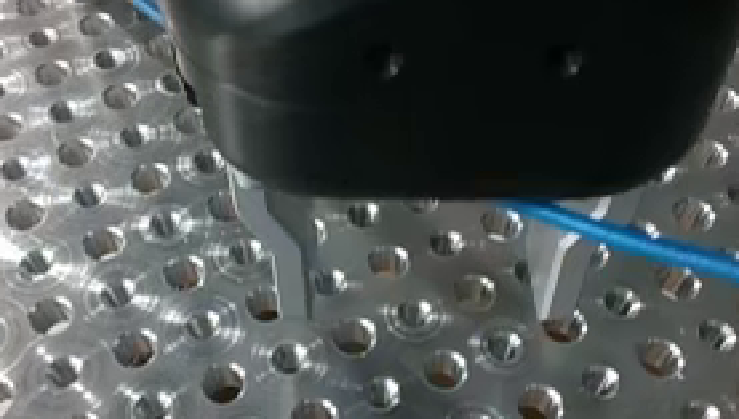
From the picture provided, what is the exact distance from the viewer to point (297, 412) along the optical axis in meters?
0.160

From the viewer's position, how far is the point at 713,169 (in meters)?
0.198

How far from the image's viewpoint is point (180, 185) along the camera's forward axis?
0.628 feet

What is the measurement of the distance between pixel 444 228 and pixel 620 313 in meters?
0.043

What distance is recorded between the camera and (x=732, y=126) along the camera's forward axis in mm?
206

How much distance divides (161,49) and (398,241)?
8.6 centimetres

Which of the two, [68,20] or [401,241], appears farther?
[68,20]

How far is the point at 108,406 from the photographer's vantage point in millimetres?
158

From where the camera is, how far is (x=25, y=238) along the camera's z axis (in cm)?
18.2

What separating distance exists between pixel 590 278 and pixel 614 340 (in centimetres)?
1.5

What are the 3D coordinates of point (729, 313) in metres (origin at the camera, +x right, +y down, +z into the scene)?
(0.077, 0.022, 0.173)

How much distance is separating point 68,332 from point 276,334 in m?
0.043

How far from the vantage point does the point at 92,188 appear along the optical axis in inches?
7.53

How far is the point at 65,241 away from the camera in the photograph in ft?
0.596

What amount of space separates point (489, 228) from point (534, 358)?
3.4cm

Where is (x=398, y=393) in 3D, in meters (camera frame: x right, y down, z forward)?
(0.006, 0.037, 0.161)

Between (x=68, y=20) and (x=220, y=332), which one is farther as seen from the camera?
(x=68, y=20)

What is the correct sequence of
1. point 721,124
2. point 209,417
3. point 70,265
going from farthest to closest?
point 721,124 → point 70,265 → point 209,417

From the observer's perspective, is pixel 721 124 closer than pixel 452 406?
No

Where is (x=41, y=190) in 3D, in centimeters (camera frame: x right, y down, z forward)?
(-7.6, -0.4, 19.0)

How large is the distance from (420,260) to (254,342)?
0.135ft

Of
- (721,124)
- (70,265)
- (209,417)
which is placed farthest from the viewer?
(721,124)

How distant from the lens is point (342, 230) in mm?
185
